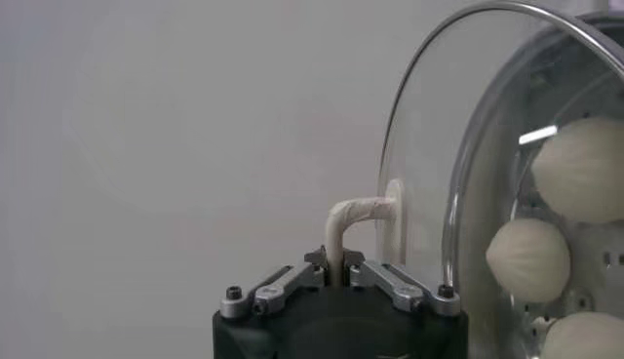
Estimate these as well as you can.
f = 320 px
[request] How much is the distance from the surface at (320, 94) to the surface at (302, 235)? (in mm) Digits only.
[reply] 259
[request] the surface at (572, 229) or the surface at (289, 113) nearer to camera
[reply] surface at (572, 229)
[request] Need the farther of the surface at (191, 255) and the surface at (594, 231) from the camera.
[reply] surface at (191, 255)
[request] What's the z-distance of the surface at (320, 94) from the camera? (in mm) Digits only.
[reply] 594
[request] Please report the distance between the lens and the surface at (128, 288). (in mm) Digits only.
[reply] 537
